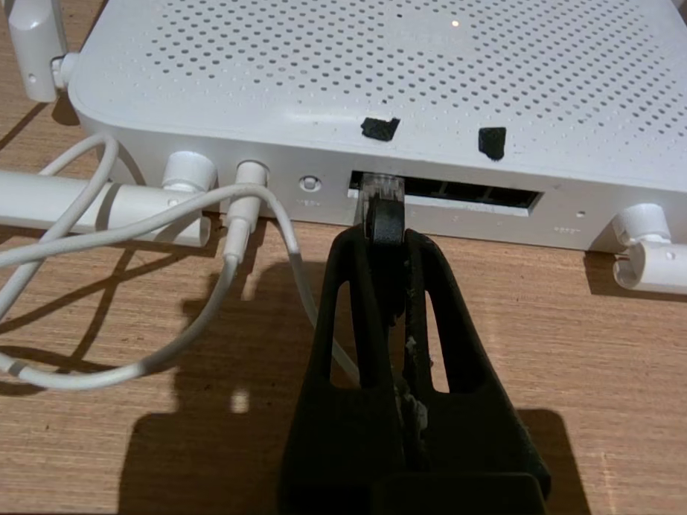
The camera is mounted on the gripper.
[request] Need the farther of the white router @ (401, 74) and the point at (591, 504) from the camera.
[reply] the white router @ (401, 74)
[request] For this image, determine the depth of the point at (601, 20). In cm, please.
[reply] 16.6cm
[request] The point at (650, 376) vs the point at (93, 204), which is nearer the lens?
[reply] the point at (93, 204)
